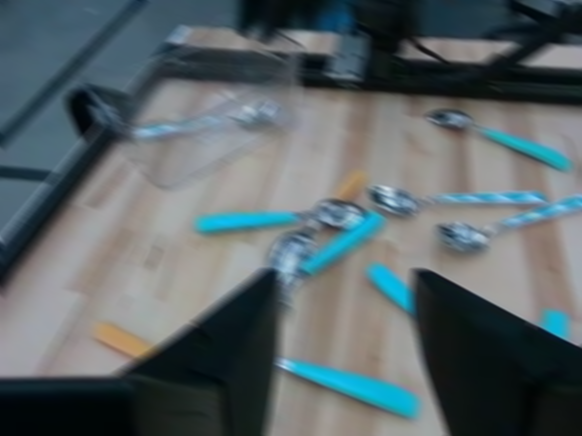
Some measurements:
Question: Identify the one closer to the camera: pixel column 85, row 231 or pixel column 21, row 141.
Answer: Pixel column 85, row 231.

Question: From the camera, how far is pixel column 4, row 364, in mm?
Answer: Around 419 mm.

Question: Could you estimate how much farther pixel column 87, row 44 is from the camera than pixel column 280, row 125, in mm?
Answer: Around 2040 mm.

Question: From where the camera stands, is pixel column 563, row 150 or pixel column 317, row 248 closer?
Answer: Pixel column 317, row 248.

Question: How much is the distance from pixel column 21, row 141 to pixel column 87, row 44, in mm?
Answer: Around 927 mm.

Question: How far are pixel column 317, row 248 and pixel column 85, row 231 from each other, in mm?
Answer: Around 272 mm.

